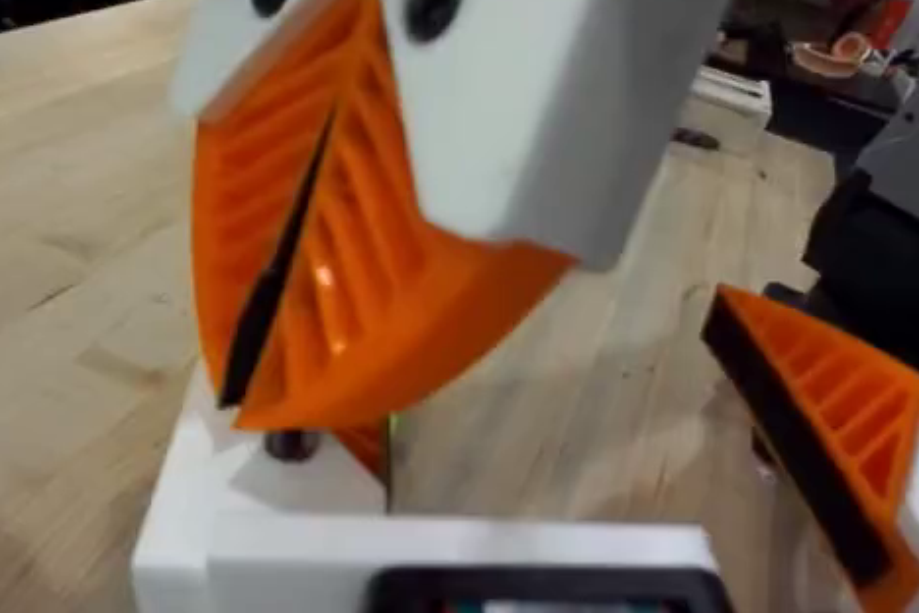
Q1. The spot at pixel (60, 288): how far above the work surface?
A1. about 0 mm

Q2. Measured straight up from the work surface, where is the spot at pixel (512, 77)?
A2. about 253 mm

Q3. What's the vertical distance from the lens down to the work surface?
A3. about 279 mm

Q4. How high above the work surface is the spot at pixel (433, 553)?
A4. about 192 mm

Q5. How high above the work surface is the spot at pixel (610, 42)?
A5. about 258 mm

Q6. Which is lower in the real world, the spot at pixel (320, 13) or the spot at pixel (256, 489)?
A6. the spot at pixel (256, 489)

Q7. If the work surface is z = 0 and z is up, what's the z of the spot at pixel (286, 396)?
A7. about 198 mm

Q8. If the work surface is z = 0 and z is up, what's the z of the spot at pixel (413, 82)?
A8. about 247 mm

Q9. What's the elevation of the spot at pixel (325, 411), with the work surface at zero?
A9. about 202 mm

